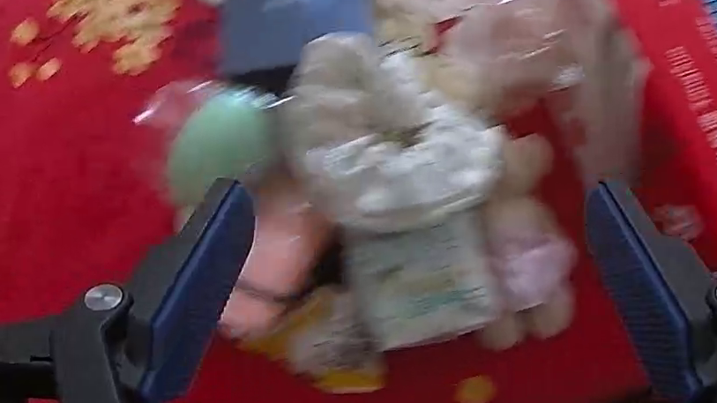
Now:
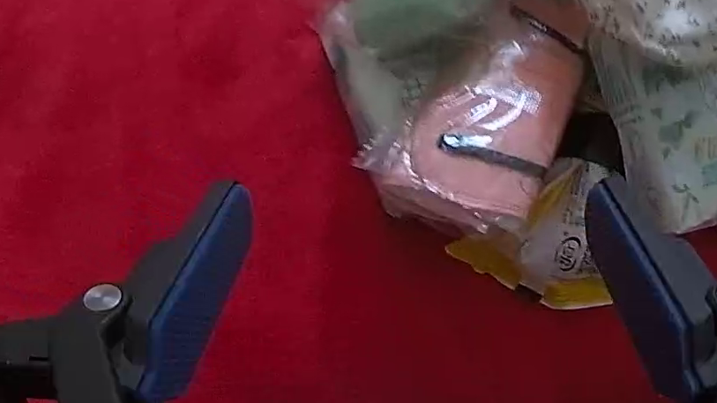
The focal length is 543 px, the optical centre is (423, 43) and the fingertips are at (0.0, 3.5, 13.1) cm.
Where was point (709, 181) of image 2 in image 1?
[418, 312]
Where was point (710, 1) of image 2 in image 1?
[397, 183]
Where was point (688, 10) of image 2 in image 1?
[379, 191]
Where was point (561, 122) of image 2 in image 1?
[308, 262]
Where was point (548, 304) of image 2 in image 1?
[320, 388]
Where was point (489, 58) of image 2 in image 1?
[265, 213]
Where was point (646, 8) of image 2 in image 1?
[345, 192]
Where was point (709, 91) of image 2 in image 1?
[428, 241]
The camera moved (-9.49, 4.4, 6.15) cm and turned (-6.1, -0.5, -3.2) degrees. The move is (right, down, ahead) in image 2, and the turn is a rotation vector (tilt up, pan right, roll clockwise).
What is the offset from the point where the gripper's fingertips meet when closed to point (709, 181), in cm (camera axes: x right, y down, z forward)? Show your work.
In image 1: (418, 312)
Lens distortion: too large to triangulate
Estimated depth: about 14.7 cm
Right of the camera: about 8.8 cm
Down from the camera: about 4.3 cm
Offset = (right, down, depth) - fingertips = (8.8, 4.3, 14.7) - (0.0, 3.5, 13.1) = (8.8, 0.8, 1.6) cm
Between the fingers? no
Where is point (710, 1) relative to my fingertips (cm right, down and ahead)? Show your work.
In image 1: (397, 183)
Lens distortion: too large to triangulate
Estimated depth: about 14.6 cm
Right of the camera: about 8.6 cm
Down from the camera: about -1.2 cm
Offset = (right, down, depth) - fingertips = (8.6, -1.2, 14.6) - (0.0, 3.5, 13.1) = (8.6, -4.7, 1.5) cm
Between the fingers? no
